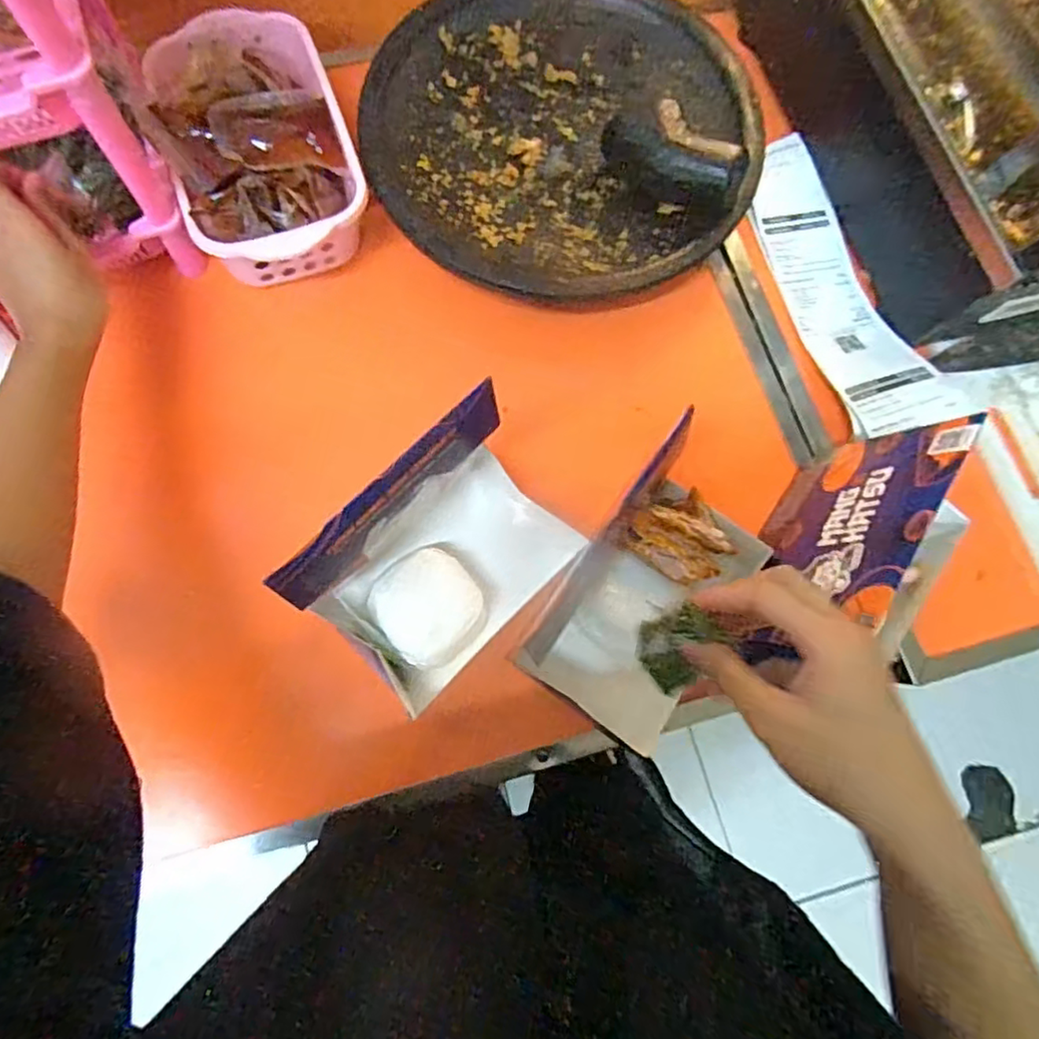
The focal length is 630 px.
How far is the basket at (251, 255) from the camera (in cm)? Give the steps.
Endpoints: (220, 9), (296, 281)
Actual span ≈ 24.2 cm
Span in the image = √((296 - 220)² + (281 - 9)²) = 282 px
Distance = focal length × actual span / span in the image = 630 × 24.2 / 282 = 54.1 cm
